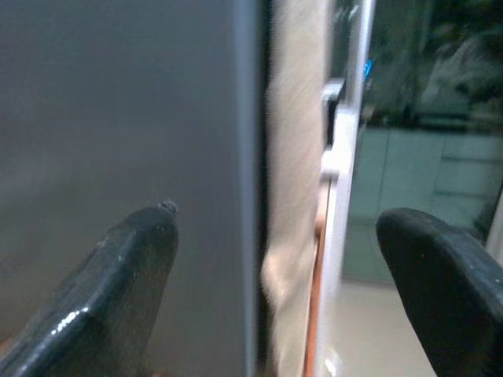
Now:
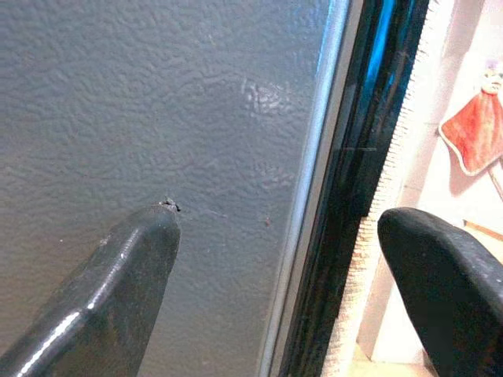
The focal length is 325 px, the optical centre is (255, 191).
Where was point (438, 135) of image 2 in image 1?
out of view
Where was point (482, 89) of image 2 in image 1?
out of view
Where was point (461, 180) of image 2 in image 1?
out of view
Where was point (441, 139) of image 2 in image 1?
out of view
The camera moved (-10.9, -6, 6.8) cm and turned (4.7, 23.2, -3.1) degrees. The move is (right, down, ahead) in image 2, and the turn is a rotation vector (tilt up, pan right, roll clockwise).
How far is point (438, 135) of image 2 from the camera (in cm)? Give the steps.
Same point in image 1: out of view, so can't triangulate
Depth ≈ 101.2 cm
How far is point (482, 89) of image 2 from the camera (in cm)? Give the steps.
Same point in image 1: out of view, so can't triangulate
Depth ≈ 95.3 cm
